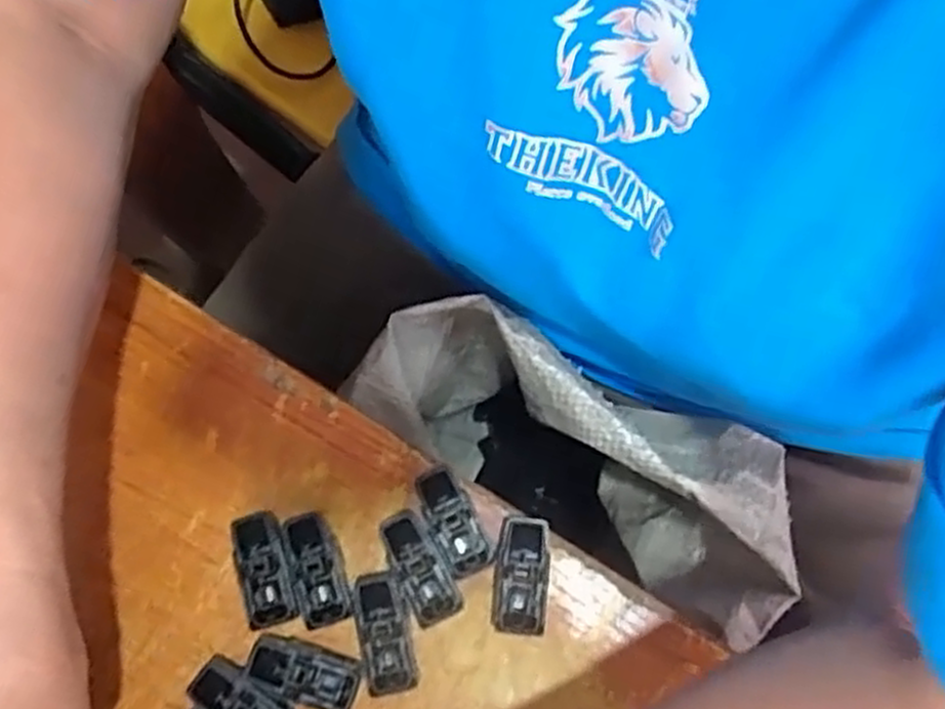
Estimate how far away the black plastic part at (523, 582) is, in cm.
37.5
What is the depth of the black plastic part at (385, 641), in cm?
37.0
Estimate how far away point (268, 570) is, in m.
0.365
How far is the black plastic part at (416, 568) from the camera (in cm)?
37.7
